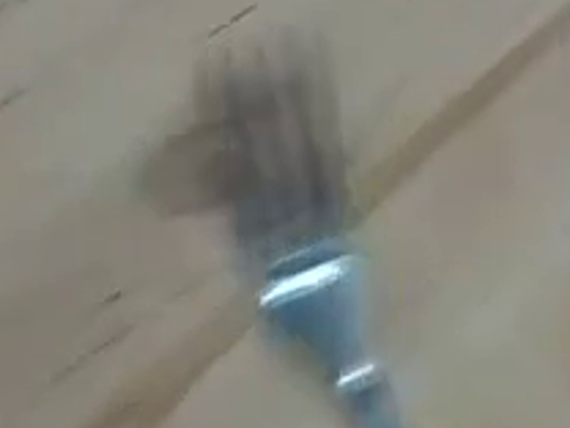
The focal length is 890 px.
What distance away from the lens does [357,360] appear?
19.0 centimetres

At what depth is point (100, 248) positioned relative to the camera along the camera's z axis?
0.175 m

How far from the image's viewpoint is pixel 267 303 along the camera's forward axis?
7.29 inches

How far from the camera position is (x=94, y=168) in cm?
17.6

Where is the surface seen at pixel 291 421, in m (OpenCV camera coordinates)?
(0.001, 0.044, 0.185)

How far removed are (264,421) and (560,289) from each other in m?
0.077

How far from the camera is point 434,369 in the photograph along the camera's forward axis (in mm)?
197

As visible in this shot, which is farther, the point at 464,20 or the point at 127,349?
the point at 464,20

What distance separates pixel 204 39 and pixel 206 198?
3.2 cm

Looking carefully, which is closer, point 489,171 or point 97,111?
point 97,111

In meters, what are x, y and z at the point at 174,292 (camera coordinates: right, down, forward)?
(-0.023, 0.016, 0.179)

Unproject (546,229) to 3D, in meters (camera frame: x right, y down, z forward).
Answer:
(0.059, 0.004, 0.210)

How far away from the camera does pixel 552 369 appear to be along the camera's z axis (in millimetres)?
207

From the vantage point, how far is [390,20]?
201mm

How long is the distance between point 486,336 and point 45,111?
0.352 feet

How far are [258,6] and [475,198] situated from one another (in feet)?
0.208

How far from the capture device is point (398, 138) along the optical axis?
19.9cm

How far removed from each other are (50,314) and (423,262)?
0.081 meters

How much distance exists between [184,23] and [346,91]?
37mm

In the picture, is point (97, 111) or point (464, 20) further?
point (464, 20)

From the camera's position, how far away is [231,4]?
0.189 metres
